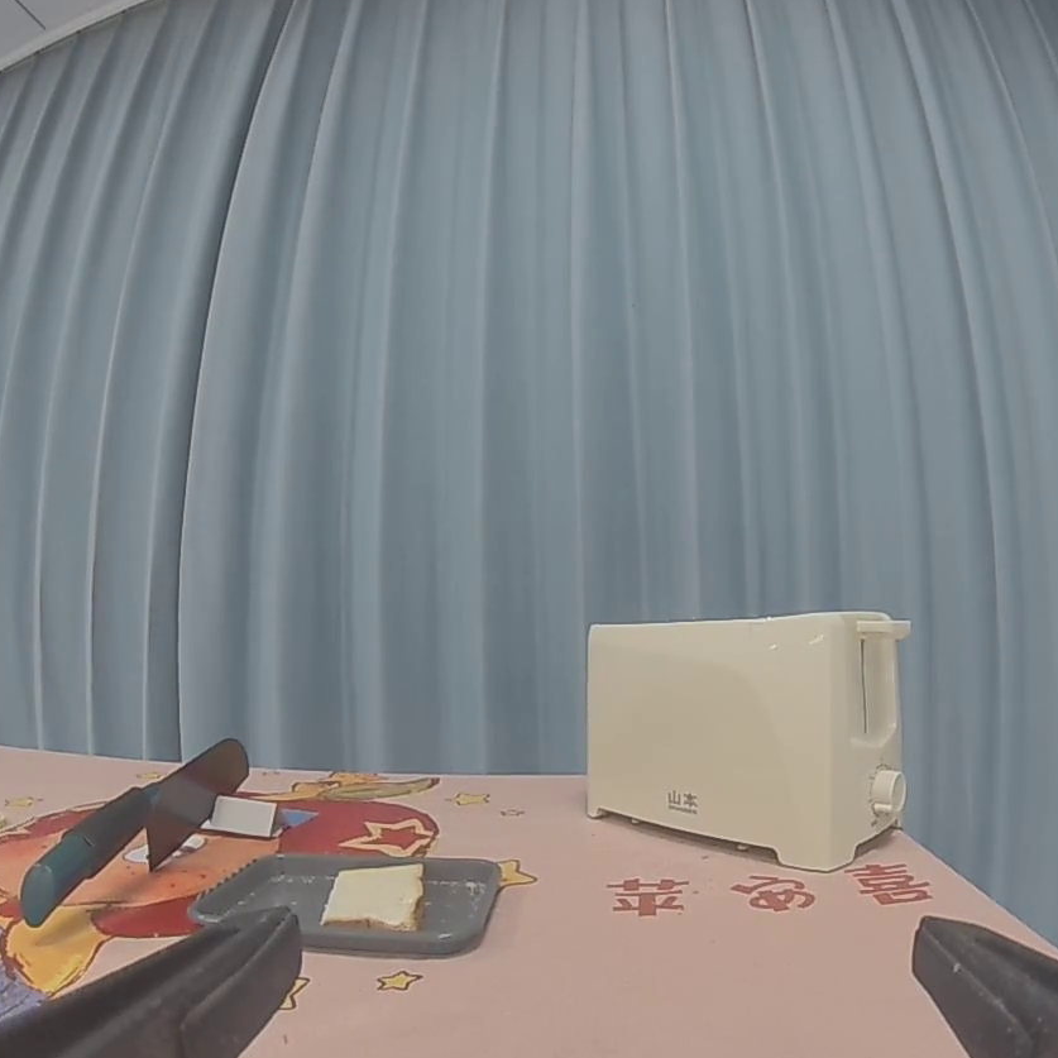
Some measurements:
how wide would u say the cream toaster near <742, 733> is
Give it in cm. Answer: 14.9
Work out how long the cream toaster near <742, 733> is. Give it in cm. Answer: 23.7
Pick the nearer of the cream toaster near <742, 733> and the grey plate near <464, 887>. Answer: grey plate
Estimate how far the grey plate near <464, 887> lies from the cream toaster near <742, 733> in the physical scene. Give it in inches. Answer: 7.8
